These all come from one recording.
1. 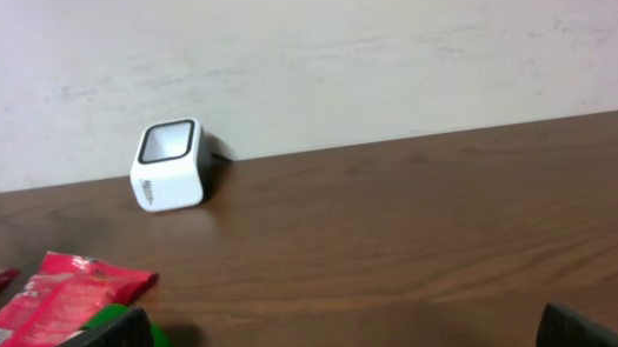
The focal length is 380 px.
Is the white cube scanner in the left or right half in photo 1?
Left.
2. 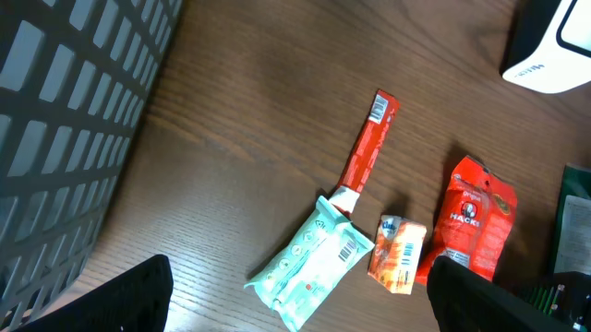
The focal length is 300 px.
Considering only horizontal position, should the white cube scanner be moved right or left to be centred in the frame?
Left.
